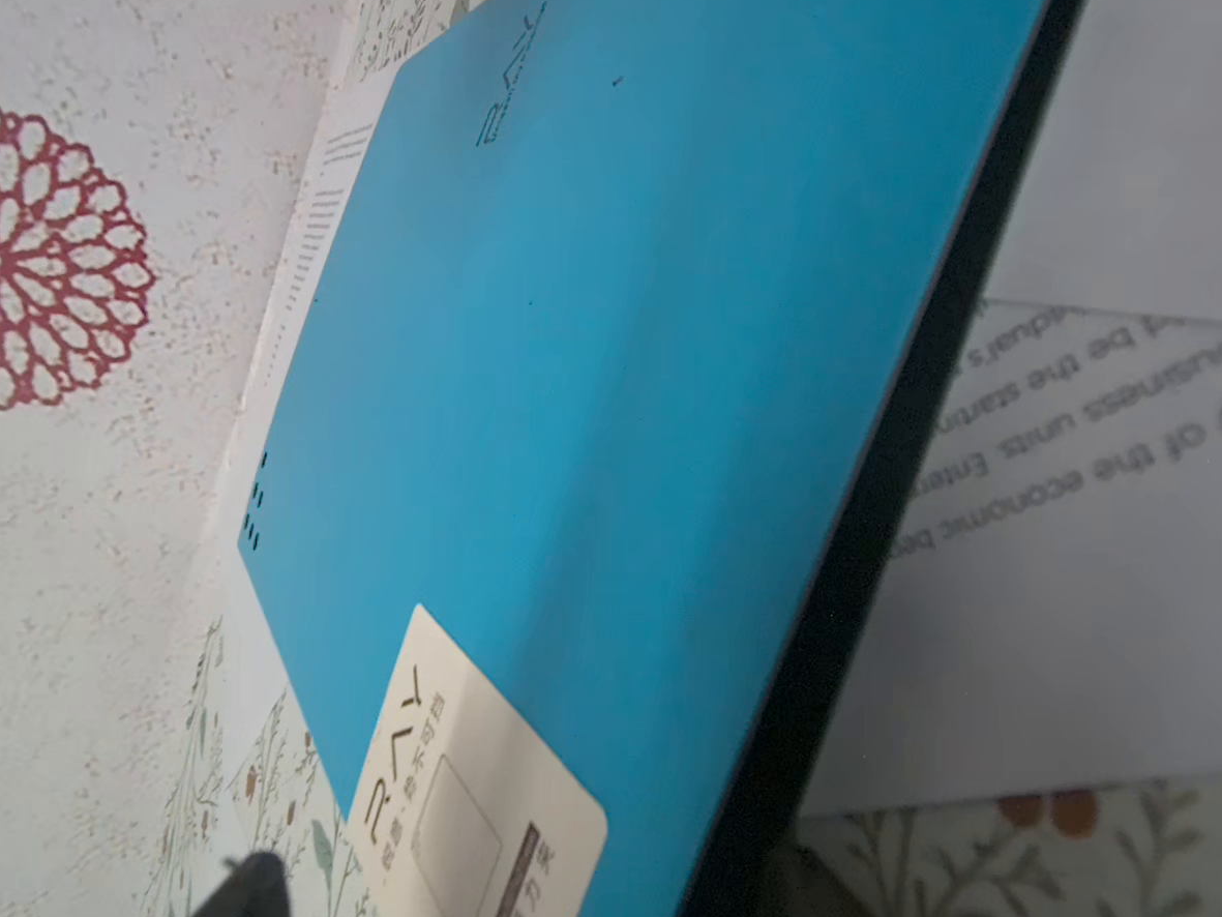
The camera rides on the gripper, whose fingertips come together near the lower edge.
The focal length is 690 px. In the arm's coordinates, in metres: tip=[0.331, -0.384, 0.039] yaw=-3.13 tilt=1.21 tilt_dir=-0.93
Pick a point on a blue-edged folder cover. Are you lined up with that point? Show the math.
Blue-edged folder cover: pixel (674, 158)
Going straight down, the gripper lands at: (674, 879)
Error right in the picture ≈ 0.024 m
Error up in the picture ≈ 0.114 m
Picture right, in the arm's axes = (cos(yaw), sin(yaw)) = (cos(-3.13), sin(-3.13)) = (-1.000, -0.012)
Picture up, in the arm's axes = (-sin(yaw), cos(yaw)) = (0.012, -1.000)
Move = error right × picture right + error up × picture up = 0.024 × (-1.000, -0.012) + 0.114 × (0.012, -1.000) = (-0.023, -0.114) m
New position = tip + move = (0.331, -0.384) + (-0.023, -0.114) = (0.308, -0.498) m
Length of the move = √((-0.023)² + (-0.114)²) = 0.116 m
Lined up (within 0.02 m)? 0.116 ≥ 0.02, so no
